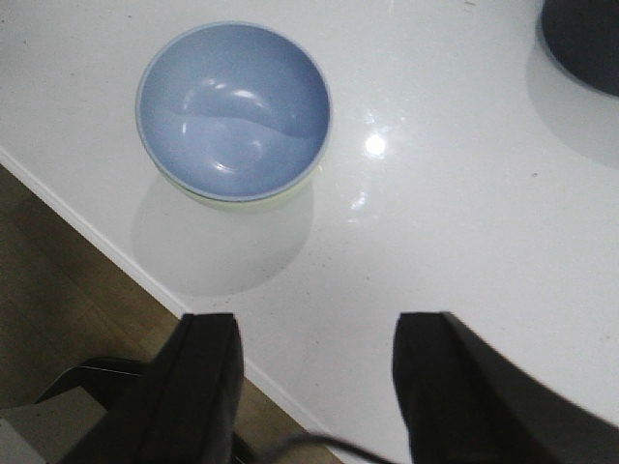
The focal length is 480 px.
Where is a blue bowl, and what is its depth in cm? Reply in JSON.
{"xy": [233, 110], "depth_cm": 39.0}
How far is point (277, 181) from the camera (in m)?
0.370
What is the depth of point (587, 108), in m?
0.437
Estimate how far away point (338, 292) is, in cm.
36.3
